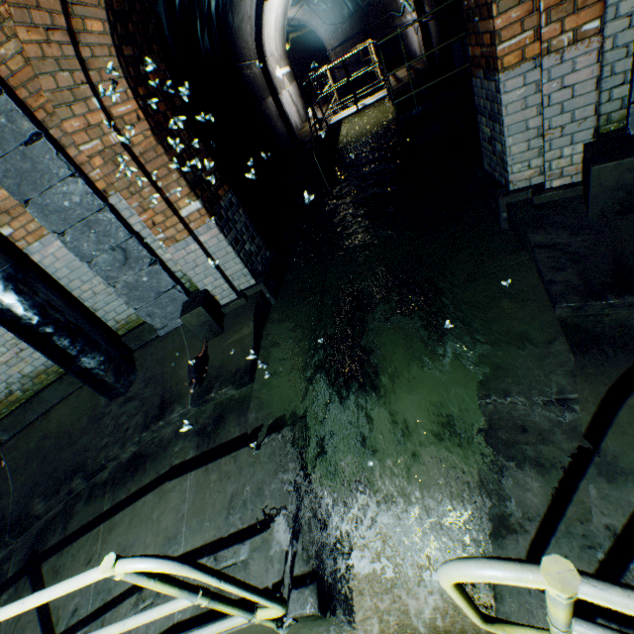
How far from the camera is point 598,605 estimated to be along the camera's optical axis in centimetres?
139

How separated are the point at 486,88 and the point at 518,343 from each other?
2.53 metres

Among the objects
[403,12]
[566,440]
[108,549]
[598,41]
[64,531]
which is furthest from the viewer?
[403,12]

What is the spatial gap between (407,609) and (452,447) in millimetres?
2282

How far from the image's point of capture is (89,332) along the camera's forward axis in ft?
12.6

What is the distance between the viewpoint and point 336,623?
6.74 feet

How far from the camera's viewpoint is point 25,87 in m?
2.98

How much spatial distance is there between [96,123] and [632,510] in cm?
492

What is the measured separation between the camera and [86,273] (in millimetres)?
3932

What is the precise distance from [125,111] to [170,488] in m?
3.72

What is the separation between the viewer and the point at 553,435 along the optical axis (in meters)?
1.94

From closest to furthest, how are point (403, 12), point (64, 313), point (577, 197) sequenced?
point (577, 197), point (64, 313), point (403, 12)

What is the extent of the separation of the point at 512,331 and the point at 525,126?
6.37 ft

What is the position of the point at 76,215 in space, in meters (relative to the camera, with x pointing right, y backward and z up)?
(-2.61, -3.44, 1.10)

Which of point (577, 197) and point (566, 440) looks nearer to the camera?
point (566, 440)

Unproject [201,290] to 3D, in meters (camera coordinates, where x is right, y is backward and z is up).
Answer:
(-1.55, -4.26, 0.35)

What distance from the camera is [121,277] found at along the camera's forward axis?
3.88 meters

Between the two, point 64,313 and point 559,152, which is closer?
point 559,152

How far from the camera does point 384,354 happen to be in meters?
3.26

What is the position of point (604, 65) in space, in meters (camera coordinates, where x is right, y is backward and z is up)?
(2.24, -2.47, 1.96)

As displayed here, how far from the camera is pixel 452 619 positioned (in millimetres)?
3639

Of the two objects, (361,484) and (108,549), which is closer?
(361,484)

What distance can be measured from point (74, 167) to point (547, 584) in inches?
177
